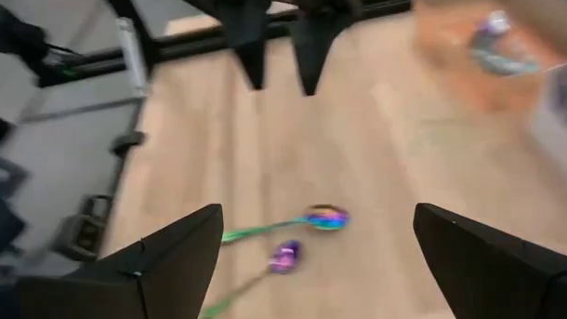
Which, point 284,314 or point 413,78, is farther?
point 413,78

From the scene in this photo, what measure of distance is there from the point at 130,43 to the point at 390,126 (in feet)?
1.699

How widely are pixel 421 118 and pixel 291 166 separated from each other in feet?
0.683

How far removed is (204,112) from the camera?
21.32 inches

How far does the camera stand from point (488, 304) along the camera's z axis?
7.1 cm

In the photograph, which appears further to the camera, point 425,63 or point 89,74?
point 89,74

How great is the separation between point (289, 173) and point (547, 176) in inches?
12.65

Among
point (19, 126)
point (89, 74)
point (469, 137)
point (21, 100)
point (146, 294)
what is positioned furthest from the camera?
point (21, 100)

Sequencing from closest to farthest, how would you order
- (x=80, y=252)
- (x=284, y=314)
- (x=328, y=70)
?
(x=284, y=314) < (x=80, y=252) < (x=328, y=70)

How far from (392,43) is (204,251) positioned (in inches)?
23.18

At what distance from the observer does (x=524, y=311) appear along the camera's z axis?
6.1 centimetres

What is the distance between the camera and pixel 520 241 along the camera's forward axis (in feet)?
0.236

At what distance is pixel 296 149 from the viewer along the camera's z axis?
0.451 metres

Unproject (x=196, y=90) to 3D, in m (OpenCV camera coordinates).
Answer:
(-0.168, -0.133, 0.585)

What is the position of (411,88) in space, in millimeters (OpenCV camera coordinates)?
(209, -115, 487)

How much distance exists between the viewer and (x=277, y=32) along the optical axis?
64.1 cm

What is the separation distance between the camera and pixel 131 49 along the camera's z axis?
59.7 centimetres

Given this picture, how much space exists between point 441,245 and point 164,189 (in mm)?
427

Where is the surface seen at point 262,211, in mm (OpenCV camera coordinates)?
(-27, 69, 397)

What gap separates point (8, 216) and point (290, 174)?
997 millimetres

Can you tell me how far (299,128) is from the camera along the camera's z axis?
47.7 cm

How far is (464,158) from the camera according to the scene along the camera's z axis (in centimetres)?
39.2
